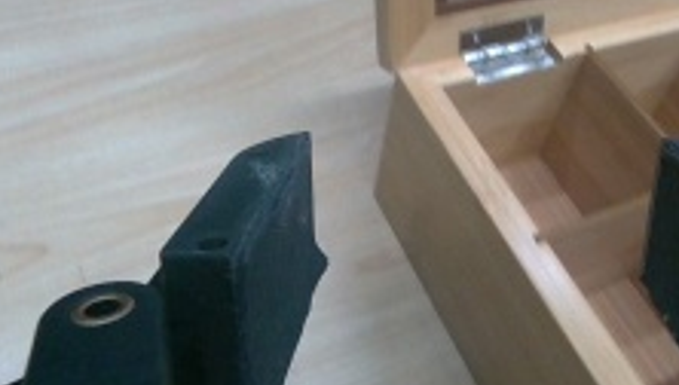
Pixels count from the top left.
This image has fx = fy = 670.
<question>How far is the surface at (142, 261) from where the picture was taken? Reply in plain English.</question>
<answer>Looks like 27 cm.</answer>
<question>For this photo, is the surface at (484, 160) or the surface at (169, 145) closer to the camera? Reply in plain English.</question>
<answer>The closer one is the surface at (484, 160).</answer>
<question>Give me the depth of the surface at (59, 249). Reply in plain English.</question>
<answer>It's about 27 cm away.</answer>
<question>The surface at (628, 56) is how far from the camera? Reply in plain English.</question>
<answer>26 cm from the camera.</answer>
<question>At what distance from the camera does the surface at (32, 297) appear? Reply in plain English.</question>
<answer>The camera is 26 cm from the surface at (32, 297).</answer>
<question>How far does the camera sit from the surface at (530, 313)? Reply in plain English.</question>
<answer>The surface at (530, 313) sits about 19 cm away.</answer>
